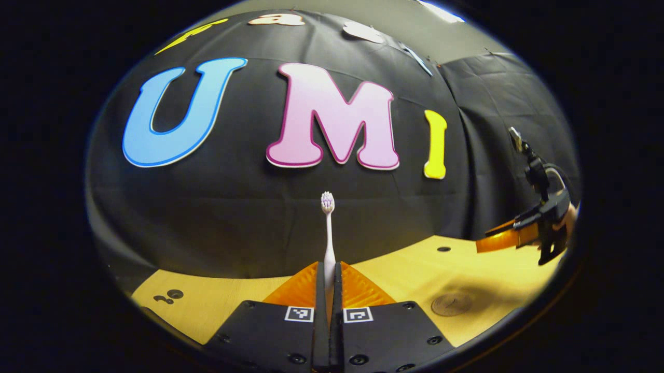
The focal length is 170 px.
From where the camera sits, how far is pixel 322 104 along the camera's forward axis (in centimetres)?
34.0

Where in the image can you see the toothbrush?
[327,233]

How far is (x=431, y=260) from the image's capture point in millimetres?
406

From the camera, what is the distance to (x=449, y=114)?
59.4 cm

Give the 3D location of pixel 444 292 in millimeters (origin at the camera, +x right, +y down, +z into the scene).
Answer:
(244, 250, 231)

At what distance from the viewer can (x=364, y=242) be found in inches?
17.20

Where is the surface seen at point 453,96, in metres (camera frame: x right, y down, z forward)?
(0.733, -0.648, 0.630)

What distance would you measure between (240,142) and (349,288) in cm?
32.6

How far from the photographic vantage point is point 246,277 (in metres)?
0.321

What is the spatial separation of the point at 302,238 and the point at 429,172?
1.621 feet

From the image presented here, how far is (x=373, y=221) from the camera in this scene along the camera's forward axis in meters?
0.437

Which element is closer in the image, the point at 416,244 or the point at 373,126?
the point at 373,126

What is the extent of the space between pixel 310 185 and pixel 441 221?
0.602m

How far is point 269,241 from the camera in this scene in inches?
13.01

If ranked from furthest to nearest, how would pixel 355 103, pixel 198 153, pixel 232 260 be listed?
1. pixel 355 103
2. pixel 232 260
3. pixel 198 153

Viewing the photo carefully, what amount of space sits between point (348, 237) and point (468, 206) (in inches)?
29.38

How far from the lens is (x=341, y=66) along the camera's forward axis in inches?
13.57

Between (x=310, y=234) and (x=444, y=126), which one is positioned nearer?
(x=310, y=234)
